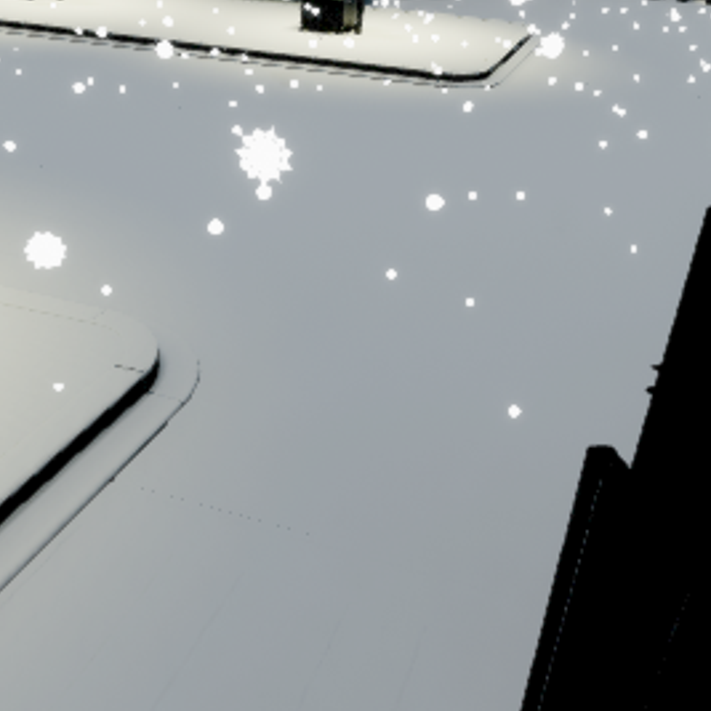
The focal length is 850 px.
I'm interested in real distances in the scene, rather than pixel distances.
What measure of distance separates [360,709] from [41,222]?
9.33m

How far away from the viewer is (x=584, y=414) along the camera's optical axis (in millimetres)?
8521

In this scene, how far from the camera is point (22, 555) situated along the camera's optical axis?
240 inches

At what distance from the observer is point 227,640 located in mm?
5601

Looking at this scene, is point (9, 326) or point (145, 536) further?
point (9, 326)

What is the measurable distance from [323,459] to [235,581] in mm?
1722

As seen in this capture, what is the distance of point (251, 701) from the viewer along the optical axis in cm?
518

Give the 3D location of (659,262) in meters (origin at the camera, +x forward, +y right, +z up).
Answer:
(12.33, 4.29, 1.27)

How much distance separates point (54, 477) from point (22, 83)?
15526 mm

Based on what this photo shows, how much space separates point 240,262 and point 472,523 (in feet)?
18.9

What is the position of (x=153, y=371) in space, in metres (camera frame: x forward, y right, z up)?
(8.34, -2.00, -0.18)

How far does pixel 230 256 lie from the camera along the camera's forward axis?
11.6 meters

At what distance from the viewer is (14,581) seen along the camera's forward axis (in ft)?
19.5

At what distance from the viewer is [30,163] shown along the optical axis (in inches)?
575

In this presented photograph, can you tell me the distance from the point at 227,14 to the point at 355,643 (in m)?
27.2

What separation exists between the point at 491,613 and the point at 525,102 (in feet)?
56.6

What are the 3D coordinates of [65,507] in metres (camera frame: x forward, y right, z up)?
(6.60, -2.30, -1.22)

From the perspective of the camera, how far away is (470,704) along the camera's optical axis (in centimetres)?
528

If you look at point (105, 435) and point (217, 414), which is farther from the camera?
point (217, 414)

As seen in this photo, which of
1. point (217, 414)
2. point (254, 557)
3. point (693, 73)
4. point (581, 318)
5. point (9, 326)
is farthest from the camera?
point (693, 73)

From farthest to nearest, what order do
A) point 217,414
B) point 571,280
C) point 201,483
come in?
1. point 571,280
2. point 217,414
3. point 201,483

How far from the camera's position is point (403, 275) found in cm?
1134

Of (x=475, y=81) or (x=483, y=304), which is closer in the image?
(x=483, y=304)
